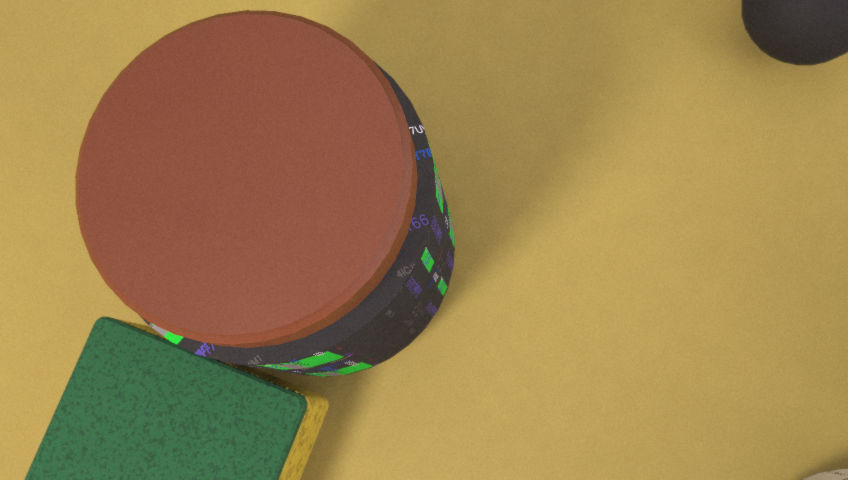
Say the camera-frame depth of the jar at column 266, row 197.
19.7 cm
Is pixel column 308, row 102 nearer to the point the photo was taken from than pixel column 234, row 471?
Yep
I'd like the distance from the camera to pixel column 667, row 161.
29.7 cm
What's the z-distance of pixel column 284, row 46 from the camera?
20.4 cm
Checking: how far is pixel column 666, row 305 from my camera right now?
28.7 cm
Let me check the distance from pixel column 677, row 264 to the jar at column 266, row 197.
15.6 cm
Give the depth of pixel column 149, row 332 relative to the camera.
27.0 cm
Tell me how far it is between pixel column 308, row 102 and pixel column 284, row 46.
1.6 cm
